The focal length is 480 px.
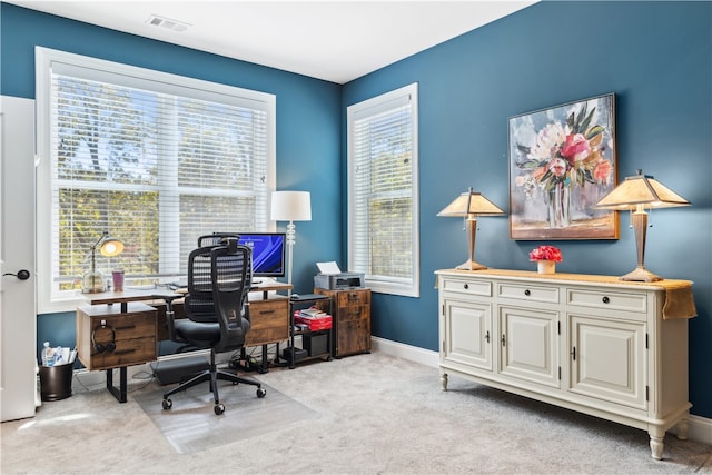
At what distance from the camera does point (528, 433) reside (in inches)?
110

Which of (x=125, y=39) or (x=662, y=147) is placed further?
(x=125, y=39)

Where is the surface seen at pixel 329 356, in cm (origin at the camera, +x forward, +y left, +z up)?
(448, 24, -110)

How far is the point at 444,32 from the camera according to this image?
13.3 feet

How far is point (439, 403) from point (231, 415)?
1.38m

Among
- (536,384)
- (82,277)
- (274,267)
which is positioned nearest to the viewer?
(536,384)

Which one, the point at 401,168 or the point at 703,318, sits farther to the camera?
the point at 401,168

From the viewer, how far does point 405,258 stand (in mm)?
4641

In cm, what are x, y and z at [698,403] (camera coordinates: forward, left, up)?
(273, -193, -94)

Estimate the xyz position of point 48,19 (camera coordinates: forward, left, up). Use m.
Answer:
(3.62, 2.30, 1.63)

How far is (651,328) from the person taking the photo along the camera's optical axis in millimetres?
2482

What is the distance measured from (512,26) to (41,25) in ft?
11.5

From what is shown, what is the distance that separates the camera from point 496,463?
2.42 meters

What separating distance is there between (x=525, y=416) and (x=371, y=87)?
342 cm

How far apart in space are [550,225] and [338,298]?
79.1 inches

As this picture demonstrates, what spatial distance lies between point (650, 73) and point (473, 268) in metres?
1.64

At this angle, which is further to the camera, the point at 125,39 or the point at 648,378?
the point at 125,39

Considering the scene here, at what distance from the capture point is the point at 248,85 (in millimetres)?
4680

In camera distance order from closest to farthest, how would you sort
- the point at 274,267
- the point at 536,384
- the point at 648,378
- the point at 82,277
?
the point at 648,378, the point at 536,384, the point at 82,277, the point at 274,267

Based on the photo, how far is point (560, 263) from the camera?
334 centimetres

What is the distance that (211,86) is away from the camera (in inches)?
174

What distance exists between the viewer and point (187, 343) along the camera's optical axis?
329 centimetres

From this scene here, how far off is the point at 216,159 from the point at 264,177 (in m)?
0.50
